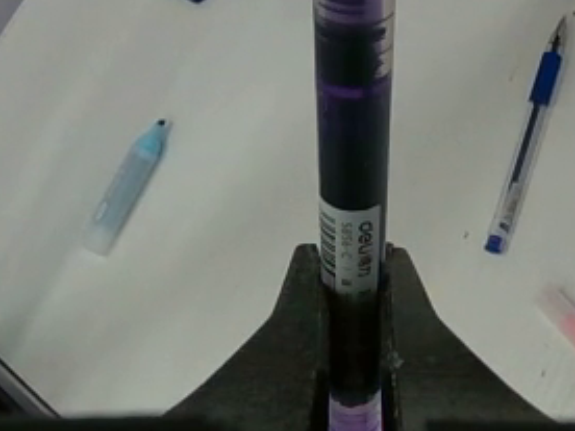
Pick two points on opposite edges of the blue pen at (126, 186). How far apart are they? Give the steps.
Actual size ~ 10.3 cm
Edge pixels: (91, 251), (163, 120)
Size in pixels = sqrt((163 - 91)**2 + (251 - 120)**2) = 149 px
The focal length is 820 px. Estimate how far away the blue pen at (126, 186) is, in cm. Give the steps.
Depth = focal length * actual size / size in pixels = 820 * 10.3 / 149 = 56.7 cm
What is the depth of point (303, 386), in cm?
8.6
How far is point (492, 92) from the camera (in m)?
0.453
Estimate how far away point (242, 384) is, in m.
0.087
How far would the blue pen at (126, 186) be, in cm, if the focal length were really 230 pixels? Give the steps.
Depth = focal length * actual size / size in pixels = 230 * 10.3 / 149 = 15.9 cm
